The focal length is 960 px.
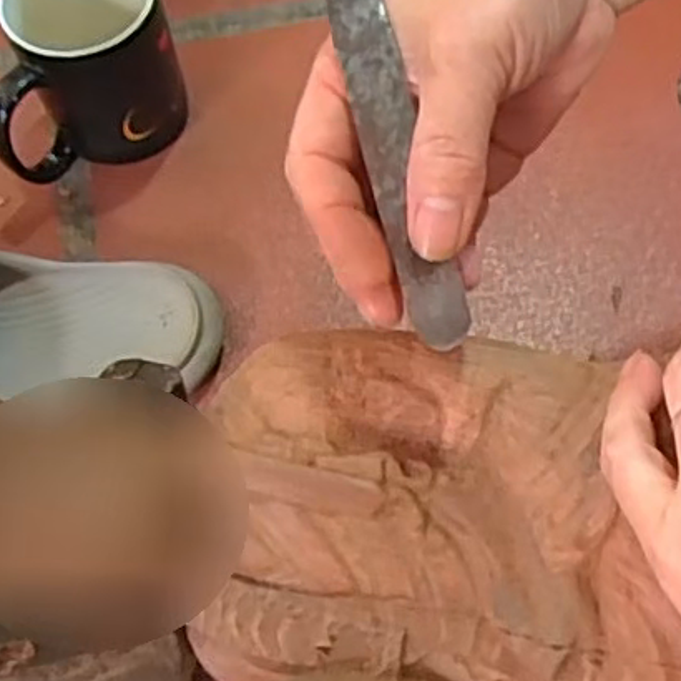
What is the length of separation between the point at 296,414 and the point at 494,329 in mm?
228

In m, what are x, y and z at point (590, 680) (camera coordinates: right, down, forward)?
(0.076, 0.103, 0.289)

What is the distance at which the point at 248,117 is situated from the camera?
1.905ft

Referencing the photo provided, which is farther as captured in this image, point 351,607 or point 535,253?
point 535,253

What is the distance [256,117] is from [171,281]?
0.412ft

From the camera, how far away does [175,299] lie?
20.16 inches

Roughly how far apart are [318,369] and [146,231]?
26.4 cm

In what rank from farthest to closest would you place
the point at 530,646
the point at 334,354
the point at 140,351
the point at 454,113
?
the point at 140,351 > the point at 334,354 > the point at 530,646 > the point at 454,113

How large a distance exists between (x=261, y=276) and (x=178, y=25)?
18.3 cm

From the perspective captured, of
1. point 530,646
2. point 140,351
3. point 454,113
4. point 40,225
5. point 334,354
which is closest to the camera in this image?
point 454,113

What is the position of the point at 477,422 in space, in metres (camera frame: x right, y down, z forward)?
(0.046, 0.027, 0.317)

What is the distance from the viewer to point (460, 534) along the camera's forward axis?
31.1cm

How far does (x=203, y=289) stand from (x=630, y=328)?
0.232m

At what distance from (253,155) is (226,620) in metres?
0.318

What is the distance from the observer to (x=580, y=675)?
0.290m

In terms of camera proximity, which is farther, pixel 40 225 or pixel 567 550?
pixel 40 225

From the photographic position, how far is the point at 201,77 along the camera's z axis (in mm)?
600

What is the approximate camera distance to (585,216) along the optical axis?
0.545m

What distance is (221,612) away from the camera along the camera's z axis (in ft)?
1.053

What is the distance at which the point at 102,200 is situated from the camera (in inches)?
22.30

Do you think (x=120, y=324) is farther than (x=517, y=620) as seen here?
Yes

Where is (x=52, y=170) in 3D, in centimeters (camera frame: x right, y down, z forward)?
(-16.0, -9.5, 54.9)

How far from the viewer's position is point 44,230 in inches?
21.95
